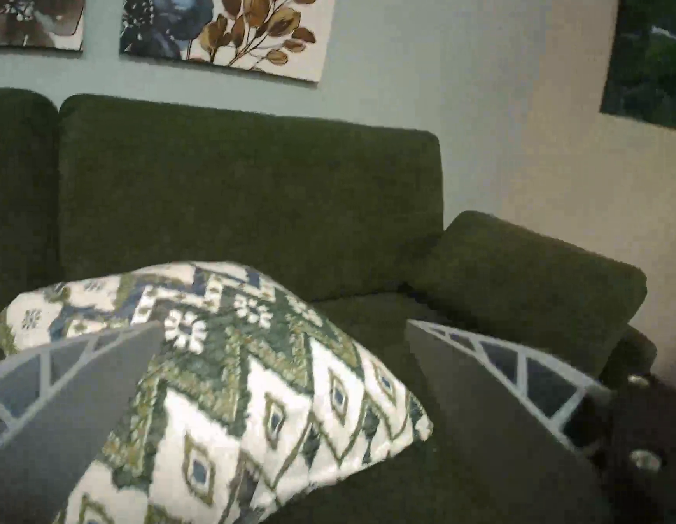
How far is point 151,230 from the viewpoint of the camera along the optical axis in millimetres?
694

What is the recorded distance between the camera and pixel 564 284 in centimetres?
78.1

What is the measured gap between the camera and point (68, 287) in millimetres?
414

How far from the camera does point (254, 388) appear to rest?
13.31 inches

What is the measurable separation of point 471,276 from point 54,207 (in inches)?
35.68

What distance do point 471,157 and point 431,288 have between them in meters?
0.96

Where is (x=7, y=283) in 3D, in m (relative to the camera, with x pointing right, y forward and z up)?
(-0.568, 0.548, -0.048)

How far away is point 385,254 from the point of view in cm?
99.9

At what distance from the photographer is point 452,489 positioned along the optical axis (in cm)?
52.0

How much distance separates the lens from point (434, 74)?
1402mm

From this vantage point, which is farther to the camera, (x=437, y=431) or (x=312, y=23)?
(x=312, y=23)

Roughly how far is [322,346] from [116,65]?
3.088 feet

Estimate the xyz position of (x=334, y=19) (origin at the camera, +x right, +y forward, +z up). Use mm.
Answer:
(7, 1112, 768)

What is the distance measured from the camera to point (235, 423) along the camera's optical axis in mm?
311

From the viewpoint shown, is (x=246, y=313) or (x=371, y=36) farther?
(x=371, y=36)

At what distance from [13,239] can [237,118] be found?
508 mm

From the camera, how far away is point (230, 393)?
0.32 metres

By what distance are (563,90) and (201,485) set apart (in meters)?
2.03

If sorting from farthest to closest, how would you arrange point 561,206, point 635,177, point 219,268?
point 561,206 → point 635,177 → point 219,268

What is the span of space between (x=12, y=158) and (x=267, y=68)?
750 millimetres

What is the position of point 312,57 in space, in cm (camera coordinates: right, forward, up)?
(-6.4, 111.4, 63.7)

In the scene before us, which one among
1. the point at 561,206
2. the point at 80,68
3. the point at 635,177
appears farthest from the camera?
the point at 561,206

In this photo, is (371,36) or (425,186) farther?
(371,36)
